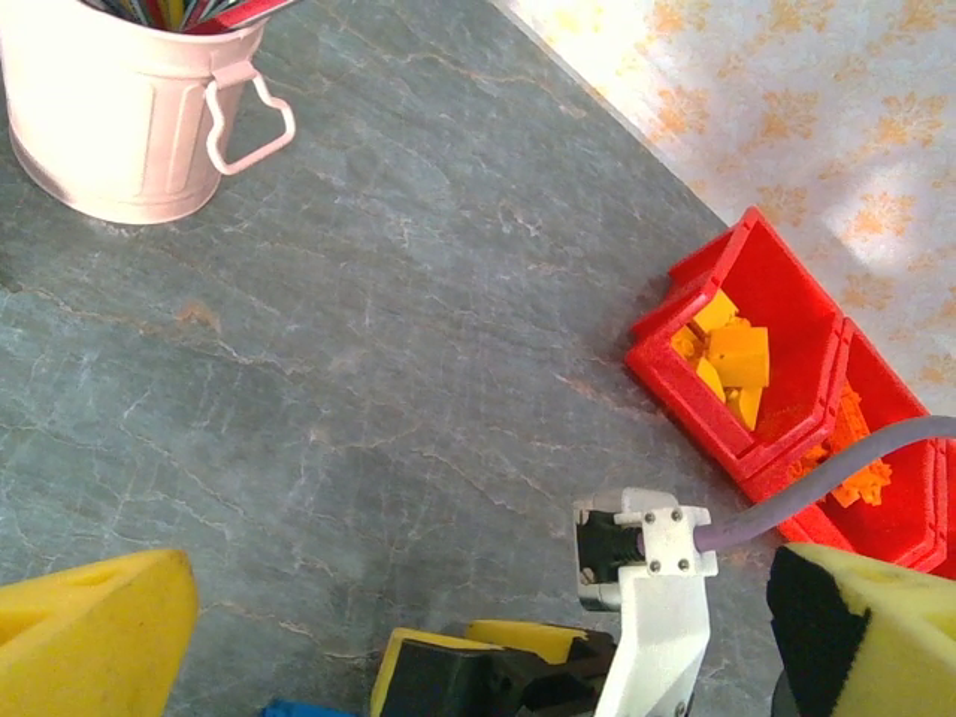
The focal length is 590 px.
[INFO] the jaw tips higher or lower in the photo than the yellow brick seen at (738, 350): lower
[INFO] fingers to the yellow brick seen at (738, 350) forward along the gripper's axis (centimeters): 32
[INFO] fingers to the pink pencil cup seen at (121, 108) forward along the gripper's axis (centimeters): 17
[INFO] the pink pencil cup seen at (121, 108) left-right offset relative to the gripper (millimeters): left 135
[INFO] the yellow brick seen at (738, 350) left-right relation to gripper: right
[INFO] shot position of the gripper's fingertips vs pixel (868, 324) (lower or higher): lower
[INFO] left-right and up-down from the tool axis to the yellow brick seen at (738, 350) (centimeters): right 19, down 11
